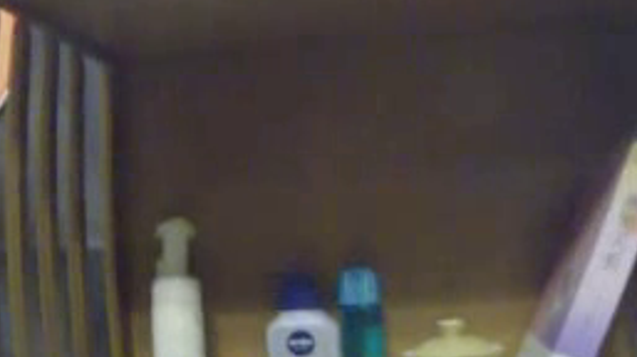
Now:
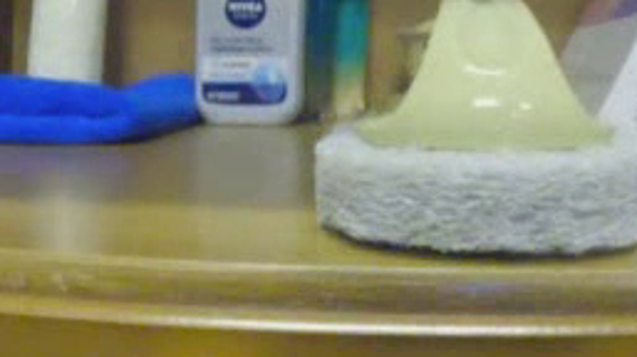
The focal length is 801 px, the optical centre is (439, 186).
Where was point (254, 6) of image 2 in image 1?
[306, 341]
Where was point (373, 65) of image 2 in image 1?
out of view
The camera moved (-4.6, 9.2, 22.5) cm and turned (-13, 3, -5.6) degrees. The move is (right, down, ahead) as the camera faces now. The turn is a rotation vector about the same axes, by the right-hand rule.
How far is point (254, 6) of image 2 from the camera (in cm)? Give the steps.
Same point in image 1: (306, 341)
Lens distortion: too large to triangulate
Depth by eye ≈ 41.9 cm
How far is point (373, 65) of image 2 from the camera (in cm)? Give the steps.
Same point in image 1: out of view, so can't triangulate
Depth by eye ≈ 46.4 cm
